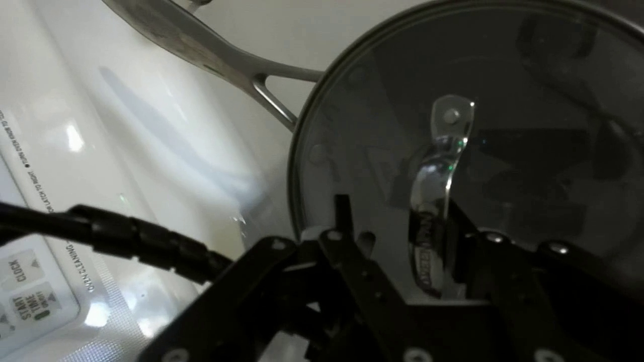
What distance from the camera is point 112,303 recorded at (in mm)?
209

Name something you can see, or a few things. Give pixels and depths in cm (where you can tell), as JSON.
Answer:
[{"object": "cable", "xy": [151, 246]}, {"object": "grey pan handle", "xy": [216, 56]}, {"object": "lid", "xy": [362, 131], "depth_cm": 20.9}]

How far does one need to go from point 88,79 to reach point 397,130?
0.281 m

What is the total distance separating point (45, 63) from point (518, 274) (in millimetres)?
301

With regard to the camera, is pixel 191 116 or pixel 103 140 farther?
pixel 191 116

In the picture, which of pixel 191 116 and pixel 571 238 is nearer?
pixel 571 238

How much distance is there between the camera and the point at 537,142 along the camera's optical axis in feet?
0.579

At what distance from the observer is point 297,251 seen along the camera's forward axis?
0.121 metres

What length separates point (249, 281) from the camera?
0.101 metres

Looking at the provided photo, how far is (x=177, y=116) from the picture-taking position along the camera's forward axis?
0.352 metres

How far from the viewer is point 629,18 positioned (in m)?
0.142

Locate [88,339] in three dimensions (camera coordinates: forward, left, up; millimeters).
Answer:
(197, 126, -83)

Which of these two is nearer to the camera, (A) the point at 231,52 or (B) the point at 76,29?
(A) the point at 231,52

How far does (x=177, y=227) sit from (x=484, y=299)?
265 millimetres

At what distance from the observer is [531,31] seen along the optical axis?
6.37 inches

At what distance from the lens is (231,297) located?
0.310 feet

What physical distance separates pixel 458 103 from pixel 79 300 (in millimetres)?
219

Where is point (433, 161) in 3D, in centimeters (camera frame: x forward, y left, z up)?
(15.3, -4.5, 0.9)
